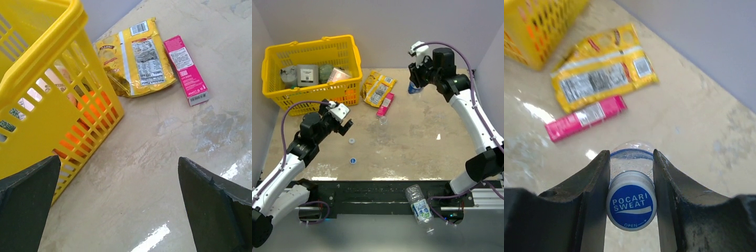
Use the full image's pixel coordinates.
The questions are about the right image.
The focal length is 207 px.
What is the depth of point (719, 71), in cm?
52.0
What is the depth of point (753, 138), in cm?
53.5
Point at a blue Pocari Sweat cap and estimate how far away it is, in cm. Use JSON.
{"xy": [631, 206], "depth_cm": 11.4}
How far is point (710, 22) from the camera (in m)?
0.43
